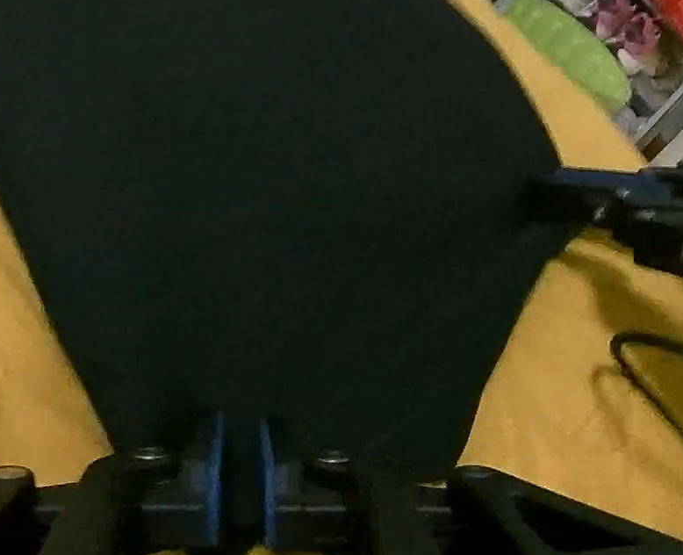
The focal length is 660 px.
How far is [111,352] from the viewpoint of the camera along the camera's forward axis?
157 mm

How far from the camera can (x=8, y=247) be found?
0.549 ft

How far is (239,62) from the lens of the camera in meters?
0.220

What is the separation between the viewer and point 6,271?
0.165 meters

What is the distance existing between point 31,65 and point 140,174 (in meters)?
0.060

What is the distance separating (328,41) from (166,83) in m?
0.076

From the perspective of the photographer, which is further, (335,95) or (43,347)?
(335,95)

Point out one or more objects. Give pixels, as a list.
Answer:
- black pants [241,162]

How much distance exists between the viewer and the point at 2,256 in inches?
6.54

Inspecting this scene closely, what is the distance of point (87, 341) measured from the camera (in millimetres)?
157

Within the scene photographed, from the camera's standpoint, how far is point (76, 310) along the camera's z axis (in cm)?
16.0

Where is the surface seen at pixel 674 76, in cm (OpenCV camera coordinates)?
(76.5, -44.0, 128.0)

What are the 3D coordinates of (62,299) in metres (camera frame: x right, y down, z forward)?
(-0.074, 0.006, 0.161)

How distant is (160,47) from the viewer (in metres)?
0.210

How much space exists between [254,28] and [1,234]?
0.407 feet

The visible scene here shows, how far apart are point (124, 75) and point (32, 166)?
0.046m
